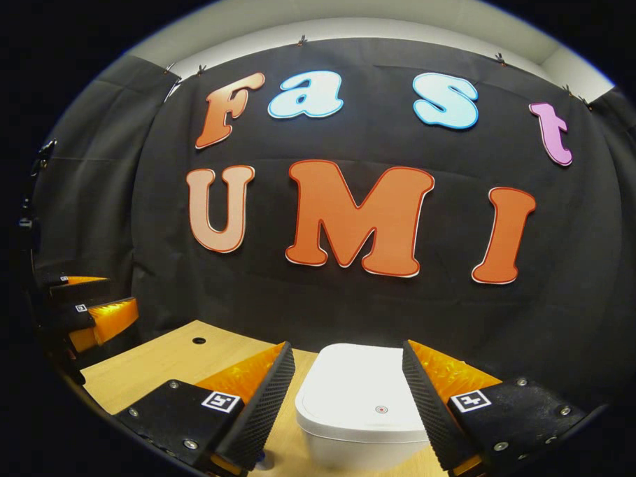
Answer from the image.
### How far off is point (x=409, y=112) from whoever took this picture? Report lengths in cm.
49.4

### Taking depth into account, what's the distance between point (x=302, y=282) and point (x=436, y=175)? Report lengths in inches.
19.7

